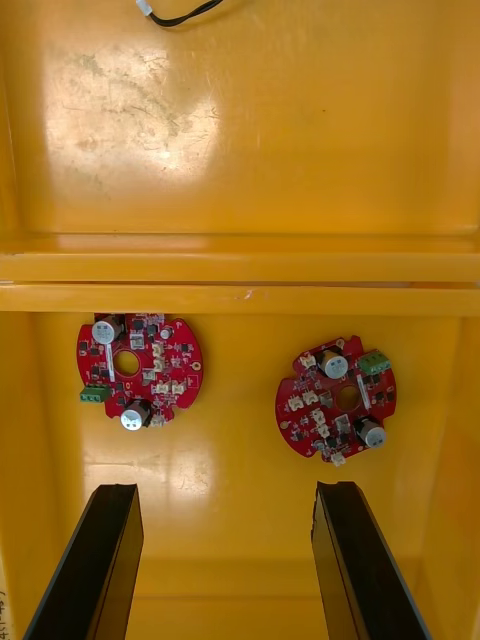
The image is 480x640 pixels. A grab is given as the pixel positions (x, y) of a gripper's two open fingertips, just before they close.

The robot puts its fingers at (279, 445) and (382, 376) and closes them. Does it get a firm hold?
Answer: No

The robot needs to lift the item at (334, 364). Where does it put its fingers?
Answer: [[268, 411], [391, 412]]

